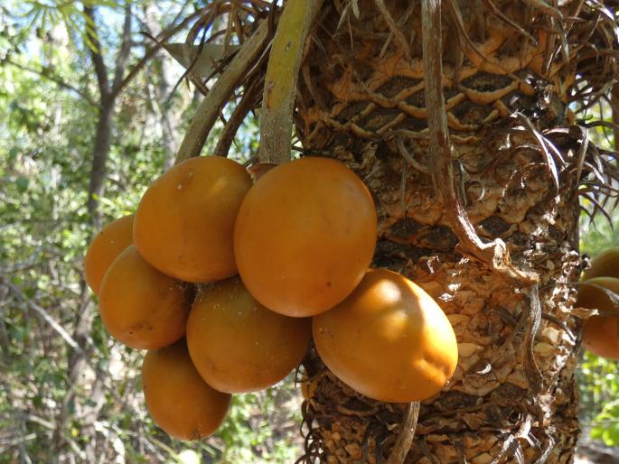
Operator: Estimate how far from the lens the cluster of fruit @ (261,292) is. Tell me briefly.
Robot: I'd estimate 21.0 centimeters.
Operator: Can you tell whether the ripe fruit with brown spot @ (304,236) is broader than 7 centimeters? True or false?
Robot: false
Operator: how wide the cluster of fruit @ (261,292) is? Tell me briefly.
Robot: I'd estimate 9.3 centimeters.
Operator: what is distance between the cluster of fruit @ (261,292) and the ripe fruit with brown spot @ (304,236)
Tell me briefly.
Robot: About 1.8 centimeters apart.
